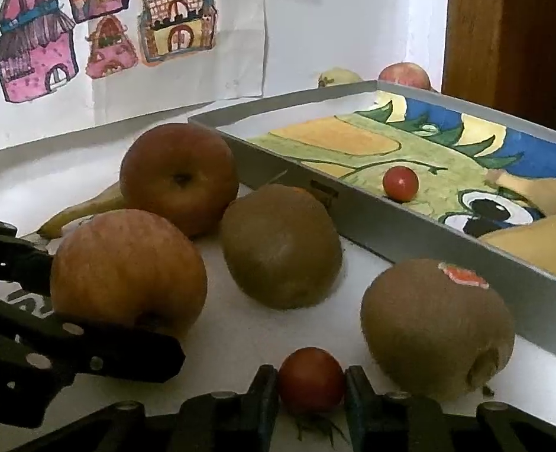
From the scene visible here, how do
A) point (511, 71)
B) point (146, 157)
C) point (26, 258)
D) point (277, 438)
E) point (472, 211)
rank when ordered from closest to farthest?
point (277, 438)
point (26, 258)
point (146, 157)
point (472, 211)
point (511, 71)

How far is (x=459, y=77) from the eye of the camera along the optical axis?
0.508 metres

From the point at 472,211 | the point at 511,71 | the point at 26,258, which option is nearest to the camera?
the point at 26,258

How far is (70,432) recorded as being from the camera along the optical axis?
73 mm

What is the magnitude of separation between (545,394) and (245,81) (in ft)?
1.369

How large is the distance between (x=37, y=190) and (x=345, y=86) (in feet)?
1.115

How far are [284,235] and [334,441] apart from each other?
9.0cm

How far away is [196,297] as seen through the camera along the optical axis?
0.168m

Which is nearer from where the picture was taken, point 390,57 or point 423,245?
point 423,245

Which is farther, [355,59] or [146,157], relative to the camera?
[355,59]

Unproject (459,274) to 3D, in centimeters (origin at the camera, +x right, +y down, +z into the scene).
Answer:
(6.8, 1.7, 15.6)

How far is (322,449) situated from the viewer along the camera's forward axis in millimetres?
140

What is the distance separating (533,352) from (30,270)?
22.9 centimetres

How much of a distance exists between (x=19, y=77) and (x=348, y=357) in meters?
0.361

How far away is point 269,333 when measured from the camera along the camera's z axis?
19.5 centimetres

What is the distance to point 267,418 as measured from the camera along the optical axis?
10.4 cm

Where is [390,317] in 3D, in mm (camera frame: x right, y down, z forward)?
(41, 33, 156)

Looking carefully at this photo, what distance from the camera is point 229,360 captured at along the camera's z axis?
181mm

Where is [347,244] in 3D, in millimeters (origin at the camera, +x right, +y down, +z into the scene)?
(40, 11, 253)

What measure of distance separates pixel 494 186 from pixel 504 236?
0.135 metres

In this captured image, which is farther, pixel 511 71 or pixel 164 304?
pixel 511 71

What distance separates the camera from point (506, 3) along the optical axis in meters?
0.424

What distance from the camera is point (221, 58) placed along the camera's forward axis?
0.438 meters
